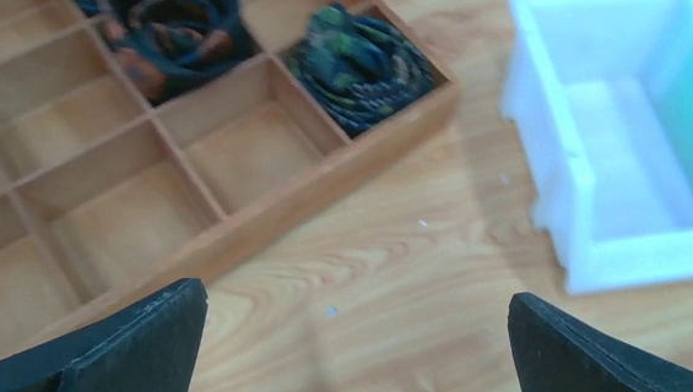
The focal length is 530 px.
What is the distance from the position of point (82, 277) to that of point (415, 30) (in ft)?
1.004

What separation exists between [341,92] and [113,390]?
24.9cm

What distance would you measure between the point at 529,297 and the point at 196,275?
0.212m

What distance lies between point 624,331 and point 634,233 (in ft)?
0.216

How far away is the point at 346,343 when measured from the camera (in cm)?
30.6

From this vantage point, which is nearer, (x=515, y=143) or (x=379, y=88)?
(x=379, y=88)

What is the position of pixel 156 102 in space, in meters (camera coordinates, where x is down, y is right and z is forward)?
(-0.055, -0.113, 0.321)

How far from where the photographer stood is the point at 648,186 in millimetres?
343

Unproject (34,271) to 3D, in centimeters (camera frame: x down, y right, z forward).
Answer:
(4.5, -18.3, 31.1)

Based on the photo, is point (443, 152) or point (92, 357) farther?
point (443, 152)

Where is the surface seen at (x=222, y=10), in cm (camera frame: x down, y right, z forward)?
(-11.6, -7.8, 34.2)

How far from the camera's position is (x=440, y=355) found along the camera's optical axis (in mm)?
298

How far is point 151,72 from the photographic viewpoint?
302 mm

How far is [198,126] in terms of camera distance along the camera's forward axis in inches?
13.72

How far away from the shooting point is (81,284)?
306 mm

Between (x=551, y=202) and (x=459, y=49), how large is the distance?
0.167m

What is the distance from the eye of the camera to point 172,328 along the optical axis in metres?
0.124

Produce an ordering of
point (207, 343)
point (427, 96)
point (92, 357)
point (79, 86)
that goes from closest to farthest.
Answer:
point (92, 357), point (207, 343), point (427, 96), point (79, 86)

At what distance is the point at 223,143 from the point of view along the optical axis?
362 mm

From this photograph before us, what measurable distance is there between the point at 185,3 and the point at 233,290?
0.185m

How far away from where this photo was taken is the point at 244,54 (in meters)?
0.344

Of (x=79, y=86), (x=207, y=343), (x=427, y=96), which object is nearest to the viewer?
(x=207, y=343)
